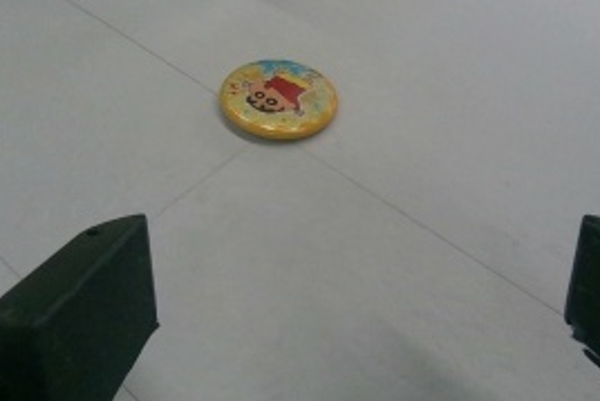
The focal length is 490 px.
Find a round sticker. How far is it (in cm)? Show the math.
Position in the image: (278, 95)
Edge pixels: (220, 99), (336, 99)
Size in pixels = 336 − 220 = 116 px
True size ≈ 4.3 cm
Depth = focal length × true size ÷ size in pixels = 490 × 4.3 ÷ 116 = 18.2 cm
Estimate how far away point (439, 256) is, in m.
0.151
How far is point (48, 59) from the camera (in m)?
0.193
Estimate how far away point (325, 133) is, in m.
0.178
